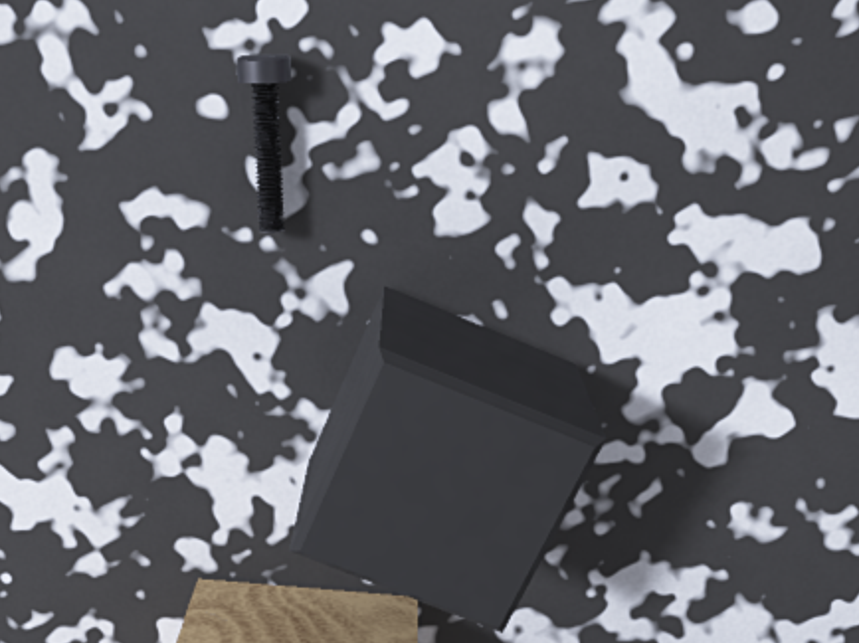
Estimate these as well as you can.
(1) Along the gripper's axis, how far is the bolt ahead of the jaws? Report lengths in m.
Solution: Roughly 0.071 metres
(2) Determine if the bolt is positioned left of the end effector. Yes or no?
Solution: Yes
(3) How should the jaws travel relative to themselves to get to the cube near column 446, row 461? Report lengths in m.
Solution: 0.003 metres to the left, 0.022 metres up, 0.043 metres forward
